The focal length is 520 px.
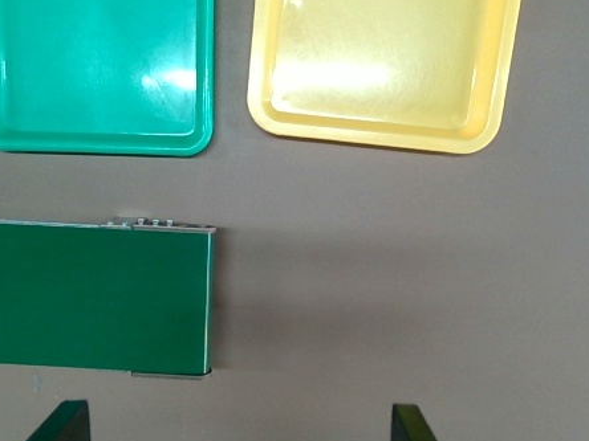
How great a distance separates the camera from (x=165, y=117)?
0.555 m

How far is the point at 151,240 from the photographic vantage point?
1.661 feet

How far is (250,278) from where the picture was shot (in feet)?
1.909

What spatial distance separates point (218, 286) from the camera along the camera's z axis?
582 millimetres

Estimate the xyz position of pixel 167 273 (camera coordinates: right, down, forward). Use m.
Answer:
(-0.128, 0.053, 0.512)

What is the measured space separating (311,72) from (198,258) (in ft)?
0.759

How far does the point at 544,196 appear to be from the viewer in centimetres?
57.6

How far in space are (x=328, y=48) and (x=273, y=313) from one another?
298 millimetres

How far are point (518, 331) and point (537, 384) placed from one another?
0.235ft

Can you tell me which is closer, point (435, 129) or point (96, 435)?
point (435, 129)

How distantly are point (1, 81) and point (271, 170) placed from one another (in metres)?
0.307

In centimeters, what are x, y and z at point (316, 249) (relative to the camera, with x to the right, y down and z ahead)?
(2.4, 3.3, 57.9)

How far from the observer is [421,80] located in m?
0.556

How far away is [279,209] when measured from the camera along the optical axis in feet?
1.877

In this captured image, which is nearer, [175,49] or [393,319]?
[175,49]

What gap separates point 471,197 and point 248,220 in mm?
248

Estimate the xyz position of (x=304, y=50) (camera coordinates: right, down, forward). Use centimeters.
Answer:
(1.0, -18.0, 54.8)

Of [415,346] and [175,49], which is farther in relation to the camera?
[415,346]

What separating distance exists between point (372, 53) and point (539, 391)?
17.19 inches

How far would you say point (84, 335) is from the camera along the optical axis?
20.29 inches

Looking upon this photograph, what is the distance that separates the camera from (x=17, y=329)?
0.512 meters
